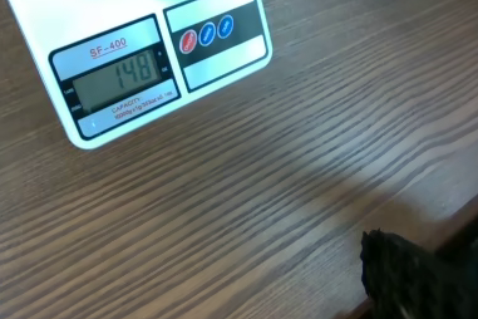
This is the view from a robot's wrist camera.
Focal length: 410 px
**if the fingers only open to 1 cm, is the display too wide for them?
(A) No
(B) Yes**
B

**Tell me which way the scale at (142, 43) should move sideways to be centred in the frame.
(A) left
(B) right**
B

